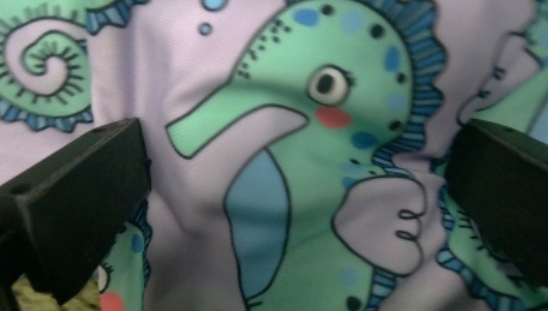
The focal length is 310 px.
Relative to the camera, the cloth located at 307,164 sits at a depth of 8.6 cm.
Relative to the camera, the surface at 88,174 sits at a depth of 6.7 cm.
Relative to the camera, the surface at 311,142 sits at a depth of 8.6 cm.
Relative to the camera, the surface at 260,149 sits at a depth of 8.6 cm.
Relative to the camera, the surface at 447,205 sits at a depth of 8.8 cm.
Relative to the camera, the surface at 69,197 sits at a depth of 6.2 cm.
